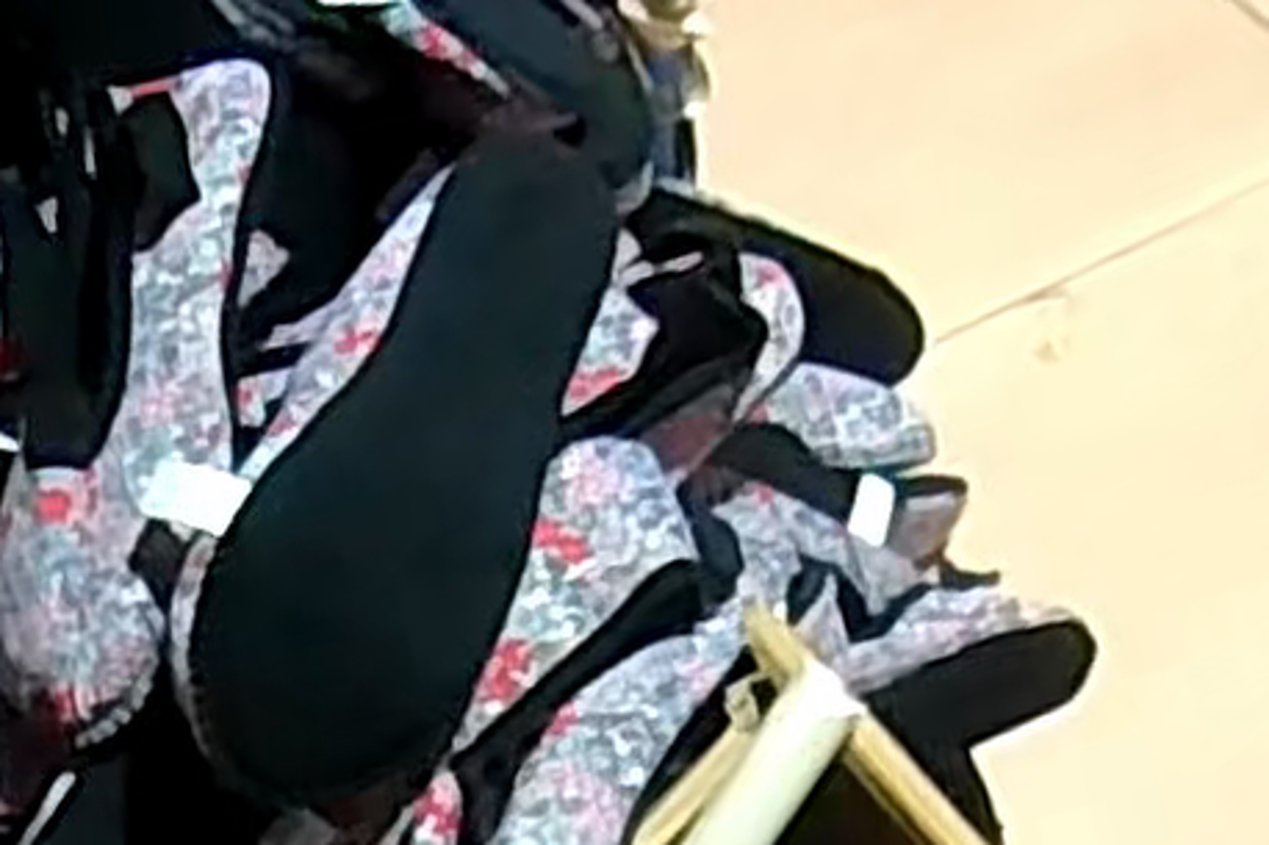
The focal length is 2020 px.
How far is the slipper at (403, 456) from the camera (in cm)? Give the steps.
Edges: (551, 143), (268, 805)
Physical size across the view ≈ 23.6 cm
Size in the image = √((551 - 268)² + (805 - 143)²) = 720 px
Depth = focal length · physical size / size in the image = 2020 · 23.6 / 720 = 66.2 cm
